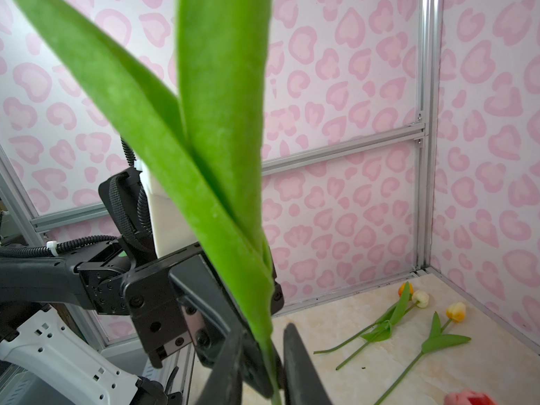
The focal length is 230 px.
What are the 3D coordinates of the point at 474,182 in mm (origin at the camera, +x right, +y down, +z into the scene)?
(471, -43, 555)

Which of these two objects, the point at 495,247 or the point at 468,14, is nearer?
the point at 468,14

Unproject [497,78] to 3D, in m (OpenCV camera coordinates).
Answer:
(0.440, -0.225, 0.469)

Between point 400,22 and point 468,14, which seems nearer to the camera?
point 468,14

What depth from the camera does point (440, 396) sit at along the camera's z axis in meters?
0.431

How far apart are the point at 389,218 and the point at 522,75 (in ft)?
1.306

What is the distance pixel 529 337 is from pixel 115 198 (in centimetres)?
79.4

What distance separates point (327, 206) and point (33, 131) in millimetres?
745

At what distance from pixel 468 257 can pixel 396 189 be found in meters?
0.233

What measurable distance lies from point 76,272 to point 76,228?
18.45 inches

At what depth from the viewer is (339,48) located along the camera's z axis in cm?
56.3

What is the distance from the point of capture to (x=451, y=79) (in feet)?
1.822

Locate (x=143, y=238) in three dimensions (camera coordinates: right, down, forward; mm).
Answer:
(-122, 32, 219)

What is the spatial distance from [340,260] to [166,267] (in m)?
0.682

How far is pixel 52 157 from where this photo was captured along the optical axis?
53.5cm

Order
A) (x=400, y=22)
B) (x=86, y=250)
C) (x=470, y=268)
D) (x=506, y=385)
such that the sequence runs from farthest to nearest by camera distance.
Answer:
(x=470, y=268)
(x=400, y=22)
(x=506, y=385)
(x=86, y=250)

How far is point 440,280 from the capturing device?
26.30 inches

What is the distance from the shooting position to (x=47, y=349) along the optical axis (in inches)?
12.56

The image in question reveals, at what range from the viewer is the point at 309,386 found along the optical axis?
0.203 ft

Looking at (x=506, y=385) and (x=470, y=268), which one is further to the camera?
(x=470, y=268)

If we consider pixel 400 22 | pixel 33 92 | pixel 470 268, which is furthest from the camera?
pixel 470 268

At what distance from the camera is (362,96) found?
603 mm

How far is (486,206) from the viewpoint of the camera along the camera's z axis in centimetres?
54.0
